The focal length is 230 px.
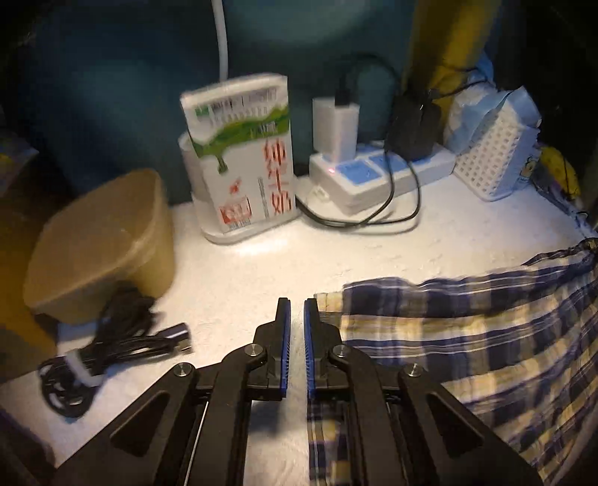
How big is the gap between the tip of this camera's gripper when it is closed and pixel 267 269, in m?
0.046

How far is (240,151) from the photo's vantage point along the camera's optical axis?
13.2 centimetres

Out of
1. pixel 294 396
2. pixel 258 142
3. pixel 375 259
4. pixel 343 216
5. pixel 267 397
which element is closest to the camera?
pixel 267 397

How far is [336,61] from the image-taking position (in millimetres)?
138

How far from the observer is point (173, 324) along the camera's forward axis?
0.138 metres

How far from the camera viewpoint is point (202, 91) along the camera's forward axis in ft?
0.342

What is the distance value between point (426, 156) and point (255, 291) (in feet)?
0.731

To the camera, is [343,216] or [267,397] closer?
[267,397]

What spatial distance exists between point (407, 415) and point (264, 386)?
0.048 meters

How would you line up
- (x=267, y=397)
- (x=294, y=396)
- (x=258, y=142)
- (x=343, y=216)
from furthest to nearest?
(x=343, y=216) → (x=258, y=142) → (x=294, y=396) → (x=267, y=397)

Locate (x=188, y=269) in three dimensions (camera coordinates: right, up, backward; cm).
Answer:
(-8.5, -1.8, -16.6)

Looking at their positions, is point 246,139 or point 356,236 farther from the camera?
point 356,236

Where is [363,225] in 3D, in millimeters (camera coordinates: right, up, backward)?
(57, 18, -191)

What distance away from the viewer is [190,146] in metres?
0.157

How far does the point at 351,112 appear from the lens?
0.170 metres

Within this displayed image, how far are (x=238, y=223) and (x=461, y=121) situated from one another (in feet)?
0.890

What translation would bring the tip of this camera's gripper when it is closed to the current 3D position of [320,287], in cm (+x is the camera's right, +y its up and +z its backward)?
(1.6, 0.7, -2.7)

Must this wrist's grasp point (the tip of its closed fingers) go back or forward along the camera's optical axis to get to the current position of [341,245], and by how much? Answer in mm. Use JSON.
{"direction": "forward", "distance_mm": 49}

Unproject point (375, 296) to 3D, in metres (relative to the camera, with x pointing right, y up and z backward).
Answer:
(0.044, -0.028, -0.121)

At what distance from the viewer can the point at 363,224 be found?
18.8cm

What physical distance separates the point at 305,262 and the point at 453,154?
24.4 centimetres

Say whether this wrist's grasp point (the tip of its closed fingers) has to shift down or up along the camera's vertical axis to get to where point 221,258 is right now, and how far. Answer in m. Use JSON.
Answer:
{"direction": "up", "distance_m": 0.026}

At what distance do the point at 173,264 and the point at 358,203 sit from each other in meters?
0.161

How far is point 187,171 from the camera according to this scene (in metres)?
0.183

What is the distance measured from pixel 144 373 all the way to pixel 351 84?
277 mm

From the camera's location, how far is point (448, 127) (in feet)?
0.705

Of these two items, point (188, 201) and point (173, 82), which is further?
point (188, 201)
